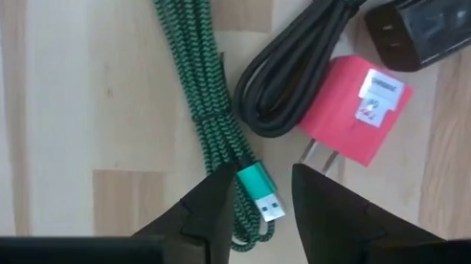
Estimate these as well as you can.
Prompt: Say the red-pink charger block @ (353, 109) slides left. Does it end up farther from the gripper? Write 1 for yes and 0 for no.
Response: 0

Prompt: Is it at most 0.2 m in a straight line from the gripper's fingertips to the black charger? Write 1 for yes and 0 for no.
Response: 1

Prompt: Measured from the black charger, is the red-pink charger block @ (353, 109) up or down in the camera frame?
Response: down

